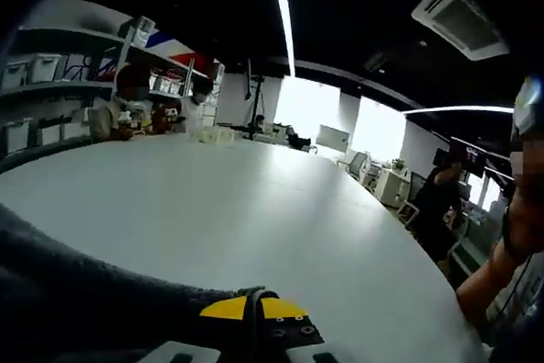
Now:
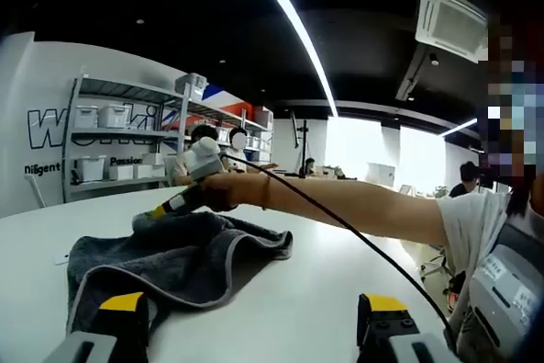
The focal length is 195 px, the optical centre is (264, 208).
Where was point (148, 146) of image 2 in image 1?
[80, 101]
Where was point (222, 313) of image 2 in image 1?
out of view
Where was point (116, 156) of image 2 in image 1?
[45, 117]
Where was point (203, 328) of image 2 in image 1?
out of view
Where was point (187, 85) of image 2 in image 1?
[131, 28]
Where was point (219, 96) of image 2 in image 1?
[167, 44]
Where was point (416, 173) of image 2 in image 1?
[372, 143]
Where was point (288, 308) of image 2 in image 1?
out of view
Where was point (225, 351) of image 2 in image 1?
out of view
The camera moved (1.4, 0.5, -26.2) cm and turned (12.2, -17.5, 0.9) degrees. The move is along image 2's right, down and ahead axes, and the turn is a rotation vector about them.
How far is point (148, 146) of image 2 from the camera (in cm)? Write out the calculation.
In image 1: (80, 101)
Lens distortion: too large to triangulate
Depth ≈ 210.3 cm
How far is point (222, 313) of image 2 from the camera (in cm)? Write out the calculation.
In image 1: out of view, so can't triangulate
Depth ≈ 19.6 cm
